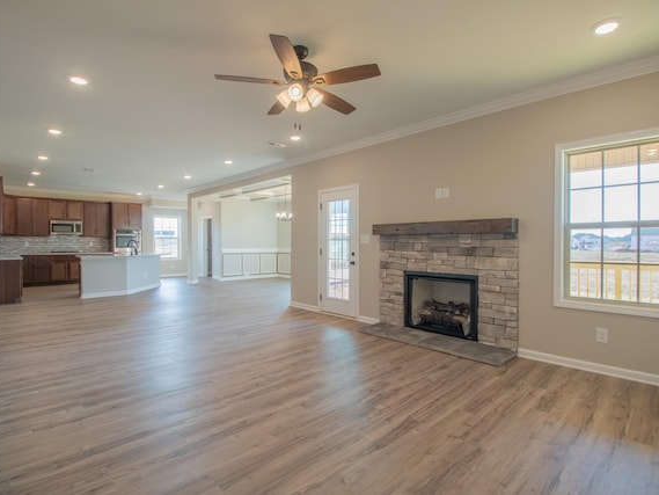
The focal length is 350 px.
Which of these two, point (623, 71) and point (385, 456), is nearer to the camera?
point (385, 456)

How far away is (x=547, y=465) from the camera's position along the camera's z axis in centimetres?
202

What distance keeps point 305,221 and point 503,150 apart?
352 centimetres

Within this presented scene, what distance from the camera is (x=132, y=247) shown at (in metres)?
11.1

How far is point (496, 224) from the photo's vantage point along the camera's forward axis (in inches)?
151

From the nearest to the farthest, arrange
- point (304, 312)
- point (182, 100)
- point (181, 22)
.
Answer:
point (181, 22) < point (182, 100) < point (304, 312)

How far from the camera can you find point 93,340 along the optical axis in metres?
4.47

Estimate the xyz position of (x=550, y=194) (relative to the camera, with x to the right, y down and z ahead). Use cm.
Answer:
(225, -54, 364)

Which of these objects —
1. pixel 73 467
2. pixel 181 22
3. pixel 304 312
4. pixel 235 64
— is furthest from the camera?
pixel 304 312

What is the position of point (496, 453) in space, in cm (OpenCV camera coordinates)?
(99, 123, 213)

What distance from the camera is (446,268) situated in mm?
4435

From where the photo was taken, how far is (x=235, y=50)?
286 cm

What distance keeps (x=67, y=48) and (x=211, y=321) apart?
388 cm

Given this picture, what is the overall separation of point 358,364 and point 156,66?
335 centimetres

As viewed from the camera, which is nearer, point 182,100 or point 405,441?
point 405,441

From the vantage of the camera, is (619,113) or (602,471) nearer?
(602,471)

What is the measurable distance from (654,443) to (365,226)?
3.85 metres

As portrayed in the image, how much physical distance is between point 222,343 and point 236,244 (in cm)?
779

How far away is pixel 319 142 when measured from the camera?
216 inches

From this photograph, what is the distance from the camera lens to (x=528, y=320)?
3.80m

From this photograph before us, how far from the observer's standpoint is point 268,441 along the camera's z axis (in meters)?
2.23

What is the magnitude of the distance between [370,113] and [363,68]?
1746mm

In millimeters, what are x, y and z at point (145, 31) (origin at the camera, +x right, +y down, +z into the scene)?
(-1357, -1587, 2600)
